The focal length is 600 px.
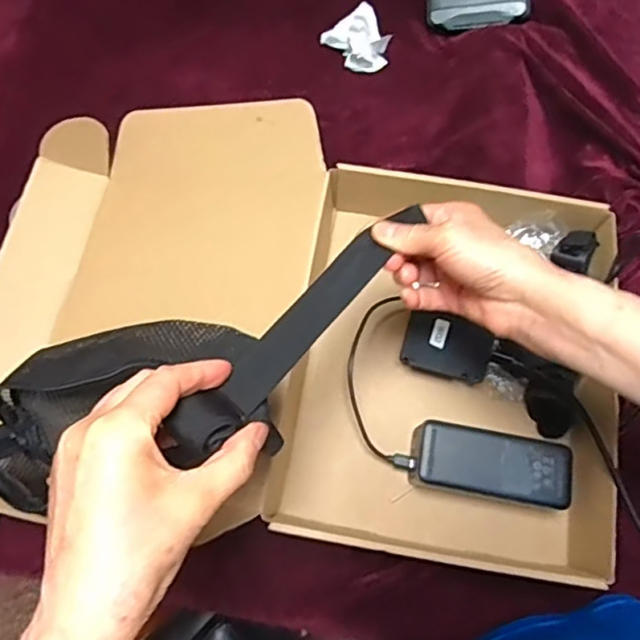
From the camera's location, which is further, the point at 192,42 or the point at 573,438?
the point at 192,42

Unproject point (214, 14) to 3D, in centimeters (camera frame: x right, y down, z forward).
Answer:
(-13.6, -39.4, 75.5)

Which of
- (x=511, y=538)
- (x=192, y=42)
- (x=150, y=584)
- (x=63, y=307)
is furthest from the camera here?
(x=192, y=42)

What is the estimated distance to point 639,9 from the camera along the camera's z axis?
76.3 cm

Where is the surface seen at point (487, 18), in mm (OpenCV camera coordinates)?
(210, -377, 729)

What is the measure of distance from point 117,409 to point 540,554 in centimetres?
41.8

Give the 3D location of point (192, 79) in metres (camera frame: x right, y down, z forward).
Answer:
(-0.163, -0.308, 0.752)

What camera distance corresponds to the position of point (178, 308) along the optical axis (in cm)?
60.1

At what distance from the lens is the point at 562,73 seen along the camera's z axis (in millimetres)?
703

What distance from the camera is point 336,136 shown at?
714mm

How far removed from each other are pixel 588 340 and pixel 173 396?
0.237 m

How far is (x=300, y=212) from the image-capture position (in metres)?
0.582

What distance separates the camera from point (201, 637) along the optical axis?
790 millimetres

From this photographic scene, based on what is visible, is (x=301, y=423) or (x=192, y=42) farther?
(x=192, y=42)

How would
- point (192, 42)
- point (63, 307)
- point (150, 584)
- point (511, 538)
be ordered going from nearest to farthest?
point (150, 584) < point (511, 538) < point (63, 307) < point (192, 42)

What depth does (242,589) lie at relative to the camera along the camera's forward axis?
56.3cm

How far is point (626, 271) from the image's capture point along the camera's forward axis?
64.3cm

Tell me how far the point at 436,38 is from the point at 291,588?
26.03 inches

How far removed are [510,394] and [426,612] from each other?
21.2 cm

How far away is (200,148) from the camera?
0.630 meters

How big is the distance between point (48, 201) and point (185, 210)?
0.505ft

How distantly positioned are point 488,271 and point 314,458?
0.285 metres

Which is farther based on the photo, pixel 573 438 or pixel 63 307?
pixel 63 307
